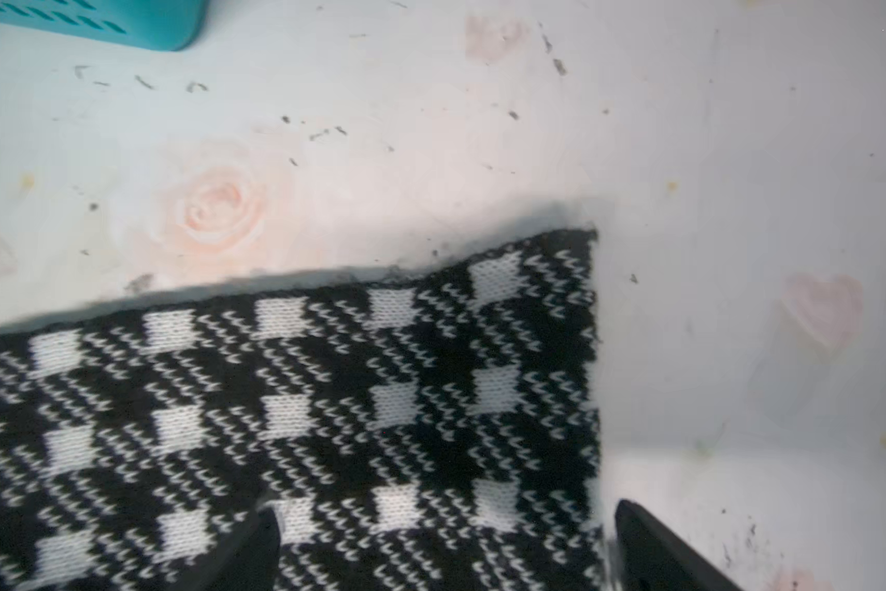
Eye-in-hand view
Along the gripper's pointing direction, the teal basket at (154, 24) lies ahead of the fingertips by 11.5cm.
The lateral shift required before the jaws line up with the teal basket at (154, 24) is 11.6cm to the left.
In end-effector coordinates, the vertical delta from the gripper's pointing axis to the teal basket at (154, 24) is 12.5cm up.
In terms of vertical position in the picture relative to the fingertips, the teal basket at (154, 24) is further up.
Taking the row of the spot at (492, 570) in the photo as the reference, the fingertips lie above it.
